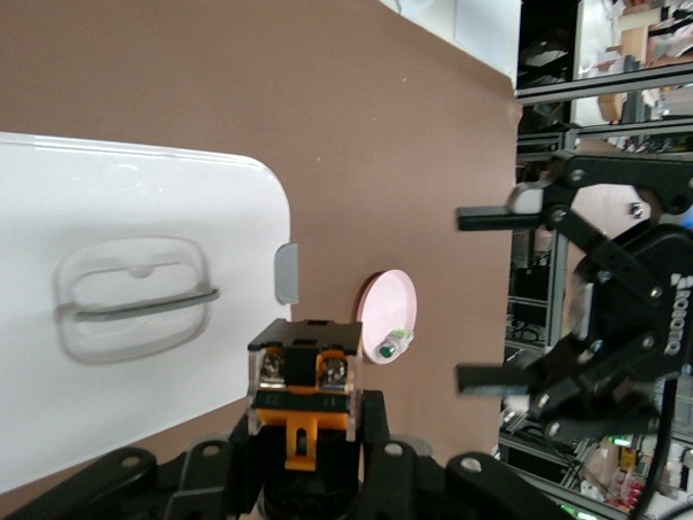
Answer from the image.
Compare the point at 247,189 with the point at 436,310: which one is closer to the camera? point at 247,189
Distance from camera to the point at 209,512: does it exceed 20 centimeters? Nope.
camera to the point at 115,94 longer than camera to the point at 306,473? Yep.
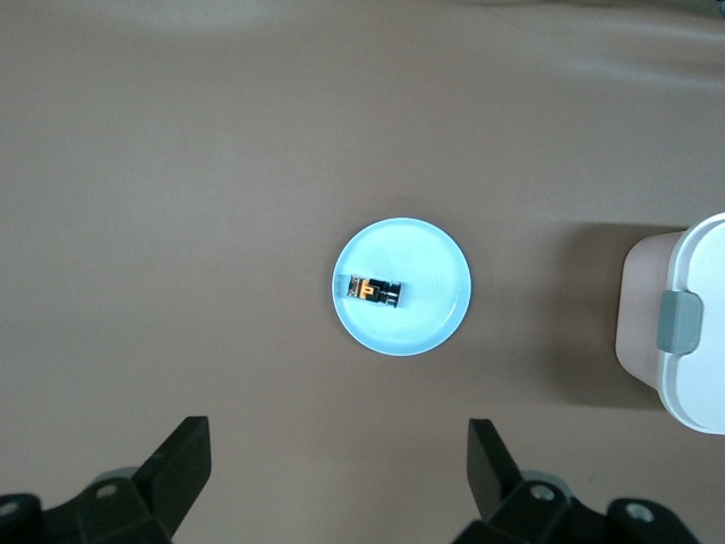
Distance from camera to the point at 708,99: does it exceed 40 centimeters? Yep.
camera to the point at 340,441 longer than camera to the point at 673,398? Yep.
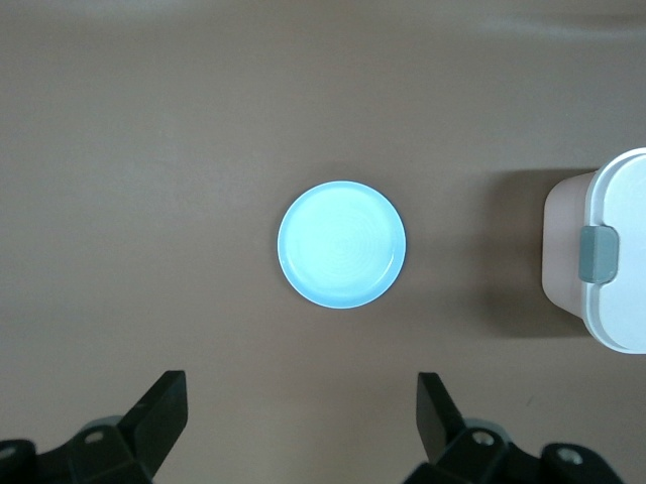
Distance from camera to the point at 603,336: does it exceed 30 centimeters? Yep.
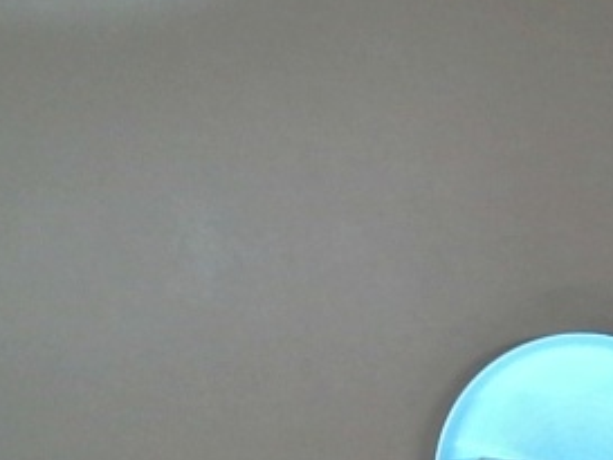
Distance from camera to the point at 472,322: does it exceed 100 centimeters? Nope.
